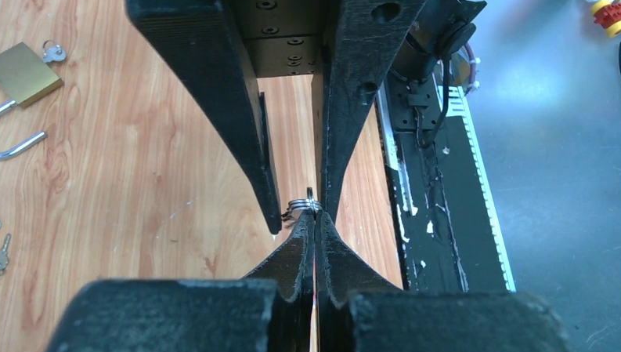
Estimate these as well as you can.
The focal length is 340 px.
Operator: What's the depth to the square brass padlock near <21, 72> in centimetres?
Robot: 38.0 cm
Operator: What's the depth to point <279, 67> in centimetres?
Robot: 15.5 cm
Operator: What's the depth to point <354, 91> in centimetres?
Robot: 11.4 cm
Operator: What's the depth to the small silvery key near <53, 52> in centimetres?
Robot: 40.1 cm
